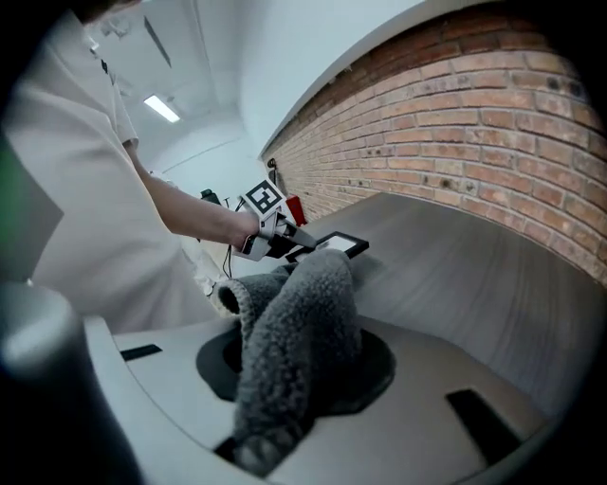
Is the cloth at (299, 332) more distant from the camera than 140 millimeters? no
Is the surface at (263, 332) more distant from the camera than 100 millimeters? no
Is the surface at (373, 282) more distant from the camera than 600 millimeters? no
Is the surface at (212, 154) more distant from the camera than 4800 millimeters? no
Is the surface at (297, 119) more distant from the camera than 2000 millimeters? no
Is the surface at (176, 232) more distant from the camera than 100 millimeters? yes
